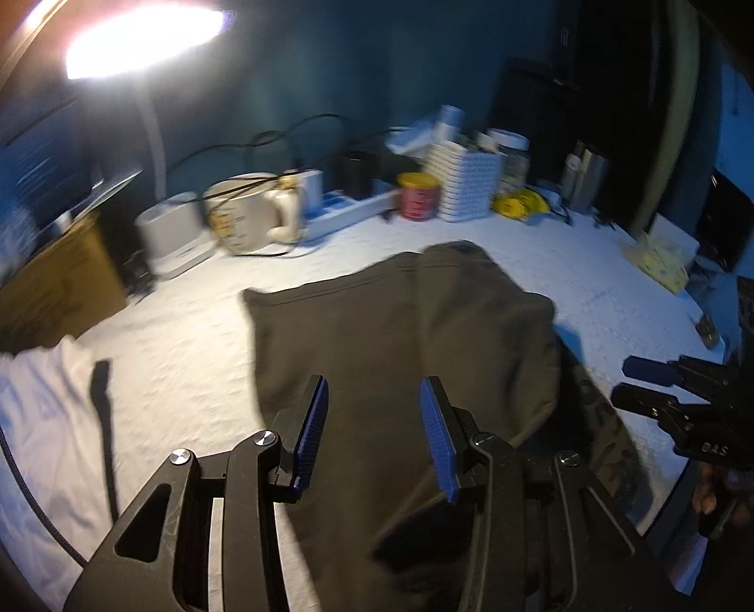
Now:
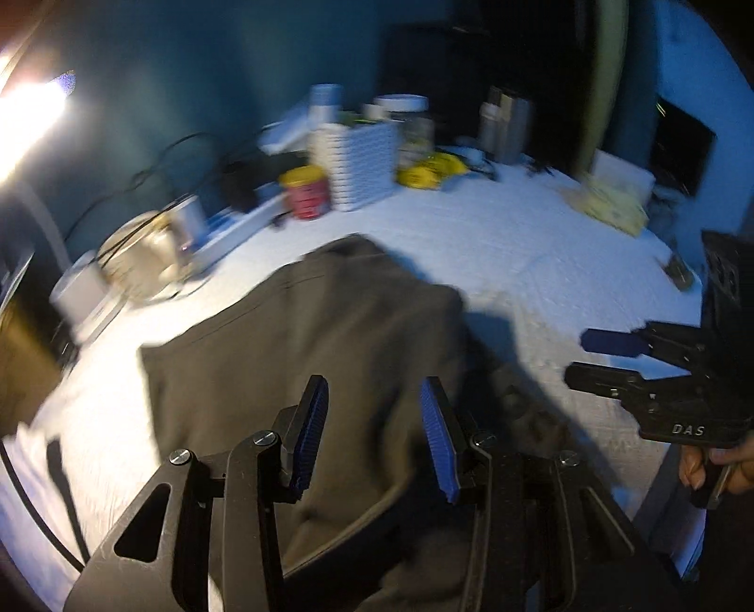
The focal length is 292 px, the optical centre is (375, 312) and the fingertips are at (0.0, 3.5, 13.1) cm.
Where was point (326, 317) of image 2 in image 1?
[455, 300]
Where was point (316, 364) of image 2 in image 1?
[444, 337]
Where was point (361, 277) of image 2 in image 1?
[480, 275]
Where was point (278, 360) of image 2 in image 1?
[401, 328]
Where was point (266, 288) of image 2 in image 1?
[387, 267]
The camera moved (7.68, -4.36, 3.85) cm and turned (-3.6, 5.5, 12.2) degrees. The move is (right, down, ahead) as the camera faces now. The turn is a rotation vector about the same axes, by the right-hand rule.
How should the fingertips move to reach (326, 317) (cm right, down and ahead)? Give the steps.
Same point in image 1: (455, 300)
Lens distortion: small
Without the rotation = (455, 300) rotated by (3.6, -5.5, -12.2) degrees = (420, 269)
Parallax in x = 420 - 326 = 94 px
Pixels from centre = 420 - 375 = 45 px
Depth = (focal length * move right - pixels from centre * move ahead) / parallax = (292 * 7.68 - 45 * 3.85) / 94 = (2242.56 - 173.25) / 94 = 2069.31 / 94 = 22.0 cm
Right of the camera = (x - centre x) * depth / focal length = (326 - 375) * 22.0 / 292 = -3.7 cm
Down from the camera = (y - centre y) * depth / focal length = (317 - 312) * 22.0 / 292 = 0.4 cm
Offset = (right, down, depth) - fingertips = (-3.7, 0.4, 22.0) - (0.0, 3.5, 13.1) = (-3.7, -3.1, 8.9) cm
Would the fingertips close on that exact spot? no
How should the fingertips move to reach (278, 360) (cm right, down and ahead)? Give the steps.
Same point in image 1: (401, 328)
Lens distortion: small
Without the rotation = (401, 328) rotated by (3.6, -5.5, -12.2) degrees = (374, 307)
Parallax in x = 374 - 278 = 96 px
Pixels from centre = 374 - 375 = -1 px
Depth = (focal length * move right - pixels from centre * move ahead) / parallax = (292 * 7.68 - (-1) * 3.85) / 96 = (2242.56 - (-3.85)) / 96 = 2246.41 / 96 = 23.4 cm
Right of the camera ≈ -8.2 cm
Down from the camera ≈ 4.1 cm
Offset = (right, down, depth) - fingertips = (-8.2, 4.1, 23.4) - (0.0, 3.5, 13.1) = (-8.2, 0.6, 10.3) cm
Would the fingertips close on that exact spot? no
